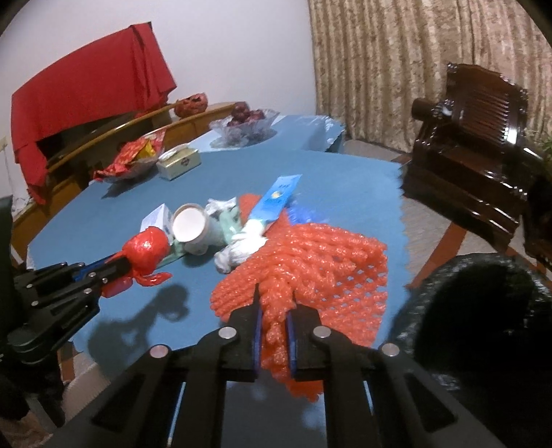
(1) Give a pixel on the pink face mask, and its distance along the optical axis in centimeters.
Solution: Not in view.
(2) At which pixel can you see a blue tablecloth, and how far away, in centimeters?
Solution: <310, 173>, 49.9 cm
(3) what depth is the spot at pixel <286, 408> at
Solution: 15.5 cm.
